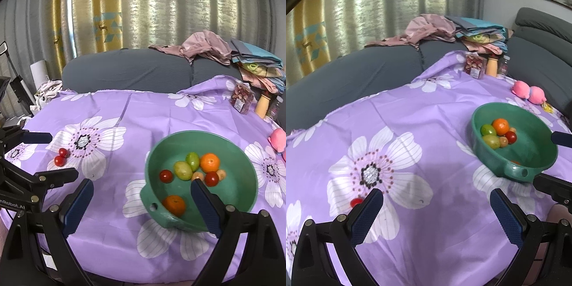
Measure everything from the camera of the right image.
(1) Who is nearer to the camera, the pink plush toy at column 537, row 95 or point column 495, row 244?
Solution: point column 495, row 244
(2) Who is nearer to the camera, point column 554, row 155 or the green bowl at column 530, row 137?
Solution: point column 554, row 155
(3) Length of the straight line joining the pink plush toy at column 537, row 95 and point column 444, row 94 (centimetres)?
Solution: 44.5
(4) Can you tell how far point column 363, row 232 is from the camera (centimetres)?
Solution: 6.8
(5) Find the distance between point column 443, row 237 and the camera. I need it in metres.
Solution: 0.175
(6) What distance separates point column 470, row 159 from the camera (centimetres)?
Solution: 24.4
